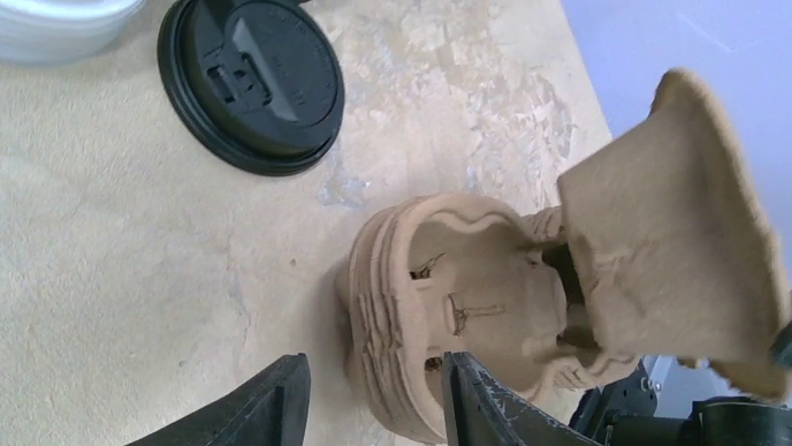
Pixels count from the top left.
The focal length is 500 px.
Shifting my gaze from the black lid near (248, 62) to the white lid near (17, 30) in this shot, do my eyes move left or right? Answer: left
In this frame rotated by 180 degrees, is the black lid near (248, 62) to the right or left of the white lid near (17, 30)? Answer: left
